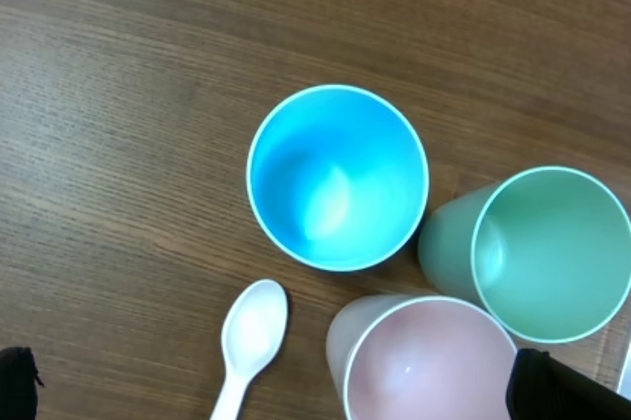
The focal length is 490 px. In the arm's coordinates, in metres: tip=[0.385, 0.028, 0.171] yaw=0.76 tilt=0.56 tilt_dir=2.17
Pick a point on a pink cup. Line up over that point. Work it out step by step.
Pink cup: at (420, 351)
Spot straight below the gripper: (240, 290)
Gap right in the image ≈ 0.093 m
Gap up in the image ≈ -0.029 m
Image right, in the arm's axes = (cos(yaw), sin(yaw)) = (cos(0.76), sin(0.76)) = (0.725, 0.689)
Image up, in the arm's axes = (-sin(yaw), cos(yaw)) = (-0.689, 0.725)
Move = gap right × image right + gap up × image up = 0.093 × (0.725, 0.689) + (-0.029) × (-0.689, 0.725) = (0.087, 0.043) m
New position = tip + move = (0.385, 0.028) + (0.087, 0.043) = (0.472, 0.071) m
Distance to move = √(0.087² + 0.043²) = 0.097 m
Lined up before moving (within 0.02 m)? 0.097 ≥ 0.02, so no
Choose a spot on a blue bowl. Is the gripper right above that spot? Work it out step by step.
Blue bowl: at (337, 156)
Spot straight below the gripper: (240, 290)
Gap right in the image ≈ 0.053 m
Gap up in the image ≈ 0.076 m
Image right, in the arm's axes = (cos(yaw), sin(yaw)) = (cos(0.76), sin(0.76)) = (0.725, 0.689)
Image up, in the arm's axes = (-sin(yaw), cos(yaw)) = (-0.689, 0.725)
Move = gap right × image right + gap up × image up = 0.053 × (0.725, 0.689) + 0.076 × (-0.689, 0.725) = (-0.014, 0.092) m
New position = tip + move = (0.385, 0.028) + (-0.014, 0.092) = (0.371, 0.120) m
Distance to move = √((-0.014)² + 0.092²) = 0.093 m
Lined up (within 0.02 m)? 0.093 ≥ 0.02, so no
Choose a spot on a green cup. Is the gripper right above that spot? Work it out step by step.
Green cup: at (525, 243)
Spot straight below the gripper: (240, 290)
Gap right in the image ≈ 0.159 m
Gap up in the image ≈ 0.028 m
Image right, in the arm's axes = (cos(yaw), sin(yaw)) = (cos(0.76), sin(0.76)) = (0.725, 0.689)
Image up, in the arm's axes = (-sin(yaw), cos(yaw)) = (-0.689, 0.725)
Move = gap right × image right + gap up × image up = 0.159 × (0.725, 0.689) + 0.028 × (-0.689, 0.725) = (0.096, 0.130) m
New position = tip + move = (0.385, 0.028) + (0.096, 0.130) = (0.481, 0.158) m
Distance to move = √(0.096² + 0.130²) = 0.162 m
Lined up (within 0.02 m)? 0.162 ≥ 0.02, so no
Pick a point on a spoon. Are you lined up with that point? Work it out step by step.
Spoon: at (252, 332)
Spot straight below the gripper: (240, 290)
Gap right in the image ≈ 0.007 m
Gap up in the image ≈ -0.022 m
Image right, in the arm's axes = (cos(yaw), sin(yaw)) = (cos(0.76), sin(0.76)) = (0.725, 0.689)
Image up, in the arm's axes = (-sin(yaw), cos(yaw)) = (-0.689, 0.725)
Move = gap right × image right + gap up × image up = 0.007 × (0.725, 0.689) + (-0.022) × (-0.689, 0.725) = (0.020, -0.011) m
New position = tip + move = (0.385, 0.028) + (0.020, -0.011) = (0.405, 0.017) m
Distance to move = √(0.020² + (-0.011)²) = 0.023 m
Lined up (within 0.02 m)? 0.023 ≥ 0.02, so no
